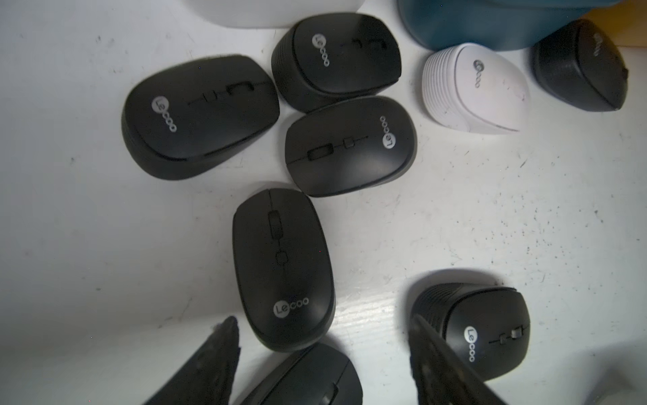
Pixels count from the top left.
Distance from camera to pixel (525, 146) minus distance to pixel (52, 87): what is it? Answer in a sentence.
Answer:
The front-to-back separation from pixel (52, 87) back to pixel (525, 146) is 6 centimetres.
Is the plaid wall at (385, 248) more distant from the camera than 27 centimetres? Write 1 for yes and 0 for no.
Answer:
No plaid wall in view, so I can't say.
How far does the camera sit from pixel (79, 147)? Tell me briefly.
Answer:
From the lens, pixel (79, 147) is about 15 centimetres away.
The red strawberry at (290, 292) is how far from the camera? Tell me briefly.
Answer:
No red strawberry in view, so I can't say.
What is the depth value of the black mouse at (305, 378)? Answer in a sentence.
Answer:
From where the picture was taken, the black mouse at (305, 378) is about 14 centimetres away.
